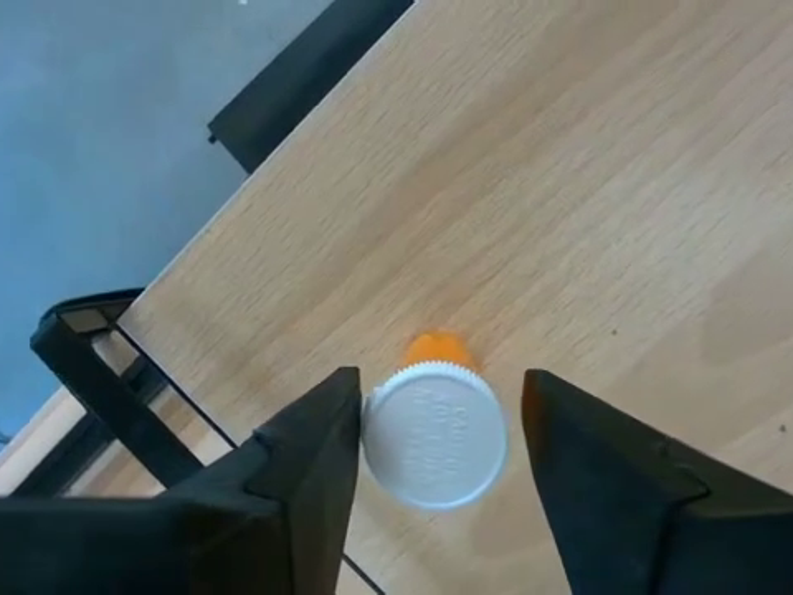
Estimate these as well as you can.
The gap from the gripper tips to the upright orange bottle is around 19 mm.
